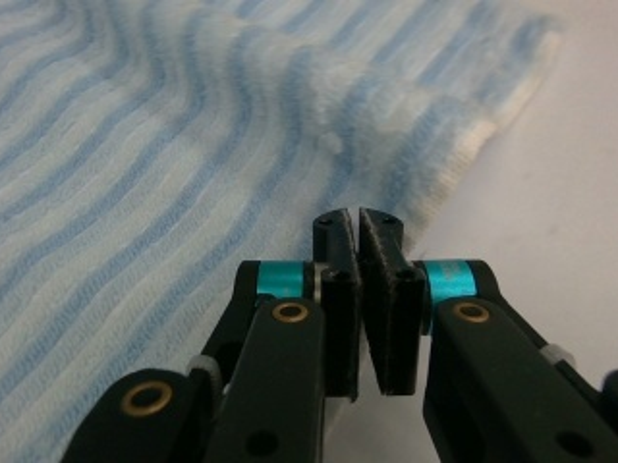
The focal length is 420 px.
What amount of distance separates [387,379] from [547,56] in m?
0.137

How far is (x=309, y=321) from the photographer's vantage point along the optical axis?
0.224 ft

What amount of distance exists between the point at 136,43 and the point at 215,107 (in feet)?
0.142

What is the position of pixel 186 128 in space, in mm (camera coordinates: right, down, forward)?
(-45, -38, 153)

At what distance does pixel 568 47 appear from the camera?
0.154 meters

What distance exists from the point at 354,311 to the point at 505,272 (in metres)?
0.056

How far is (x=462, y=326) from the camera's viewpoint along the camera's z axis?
0.215ft

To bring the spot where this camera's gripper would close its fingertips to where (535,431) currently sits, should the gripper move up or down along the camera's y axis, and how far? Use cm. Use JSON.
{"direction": "down", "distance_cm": 1.7}

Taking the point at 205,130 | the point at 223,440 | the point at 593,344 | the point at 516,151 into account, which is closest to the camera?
the point at 223,440

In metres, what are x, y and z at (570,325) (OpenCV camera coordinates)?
(0.067, 0.024, 0.106)

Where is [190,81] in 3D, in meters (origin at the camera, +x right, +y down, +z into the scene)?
(-0.044, -0.056, 0.157)

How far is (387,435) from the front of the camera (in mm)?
93

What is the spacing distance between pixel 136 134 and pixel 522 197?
0.430 ft

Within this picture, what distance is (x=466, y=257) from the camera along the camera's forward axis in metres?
0.113

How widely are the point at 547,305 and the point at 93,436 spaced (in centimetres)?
10.5

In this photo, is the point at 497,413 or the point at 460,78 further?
the point at 460,78

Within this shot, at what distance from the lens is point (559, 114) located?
13.8 cm

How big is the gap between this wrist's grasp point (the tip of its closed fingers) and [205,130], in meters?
0.075

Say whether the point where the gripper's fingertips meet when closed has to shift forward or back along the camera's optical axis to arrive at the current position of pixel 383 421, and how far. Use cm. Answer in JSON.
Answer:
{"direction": "back", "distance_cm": 2.5}

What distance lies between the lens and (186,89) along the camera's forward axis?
0.515 feet

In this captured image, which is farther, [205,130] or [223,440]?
[205,130]

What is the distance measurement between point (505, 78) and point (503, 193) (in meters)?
0.049

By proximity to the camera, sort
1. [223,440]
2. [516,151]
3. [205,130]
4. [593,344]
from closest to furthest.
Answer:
1. [223,440]
2. [593,344]
3. [516,151]
4. [205,130]

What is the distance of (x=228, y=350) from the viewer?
7.0 cm

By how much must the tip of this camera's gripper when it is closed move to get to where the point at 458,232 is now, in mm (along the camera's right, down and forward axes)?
(32, -6, 4)

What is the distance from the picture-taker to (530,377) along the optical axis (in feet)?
0.184

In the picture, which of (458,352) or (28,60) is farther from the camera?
(28,60)
